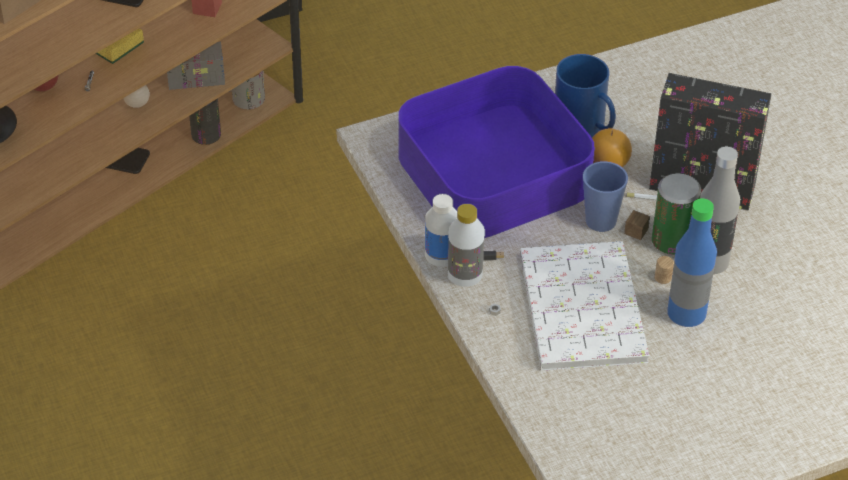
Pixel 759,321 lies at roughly 301 centimeters from the camera.
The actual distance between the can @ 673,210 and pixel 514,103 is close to 42 centimeters.
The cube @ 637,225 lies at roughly 311 centimeters from the camera.
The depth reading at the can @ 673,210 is 303 centimeters.
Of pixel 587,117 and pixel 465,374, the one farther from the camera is pixel 465,374.
